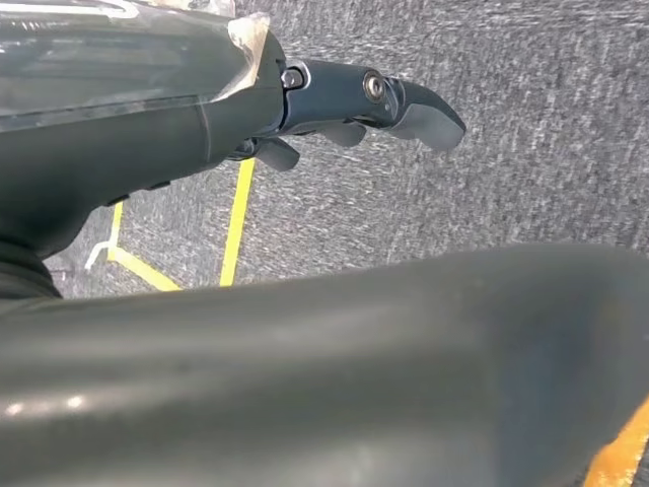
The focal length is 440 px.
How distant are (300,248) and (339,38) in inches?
10.76

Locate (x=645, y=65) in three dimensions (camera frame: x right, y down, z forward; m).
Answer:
(0.275, -0.153, 0.359)

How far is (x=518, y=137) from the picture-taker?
0.42 m

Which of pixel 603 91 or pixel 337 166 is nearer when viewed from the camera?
pixel 603 91

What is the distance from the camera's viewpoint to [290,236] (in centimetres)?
59.6

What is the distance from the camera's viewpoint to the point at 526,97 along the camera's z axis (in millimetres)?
417

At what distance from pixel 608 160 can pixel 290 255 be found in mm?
380

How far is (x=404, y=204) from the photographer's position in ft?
1.62

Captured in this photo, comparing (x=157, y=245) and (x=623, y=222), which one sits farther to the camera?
(x=157, y=245)

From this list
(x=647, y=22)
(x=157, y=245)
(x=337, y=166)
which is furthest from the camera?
(x=157, y=245)

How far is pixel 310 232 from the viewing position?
0.57m

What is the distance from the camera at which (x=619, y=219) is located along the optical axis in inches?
14.42

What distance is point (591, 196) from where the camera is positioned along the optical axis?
38.0 centimetres

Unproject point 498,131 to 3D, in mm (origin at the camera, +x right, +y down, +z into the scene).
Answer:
(175, -113, 432)

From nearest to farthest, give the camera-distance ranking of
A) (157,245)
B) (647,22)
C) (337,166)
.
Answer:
(647,22)
(337,166)
(157,245)

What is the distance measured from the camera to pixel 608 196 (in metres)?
0.37

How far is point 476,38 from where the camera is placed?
1.480ft

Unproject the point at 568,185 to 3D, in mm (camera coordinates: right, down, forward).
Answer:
(225, -54, 392)

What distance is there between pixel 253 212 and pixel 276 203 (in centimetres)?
4.6

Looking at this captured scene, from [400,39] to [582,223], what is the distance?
29.0cm

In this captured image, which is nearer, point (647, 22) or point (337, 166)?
point (647, 22)

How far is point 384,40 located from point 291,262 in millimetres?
299

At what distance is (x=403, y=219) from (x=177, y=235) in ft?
1.36
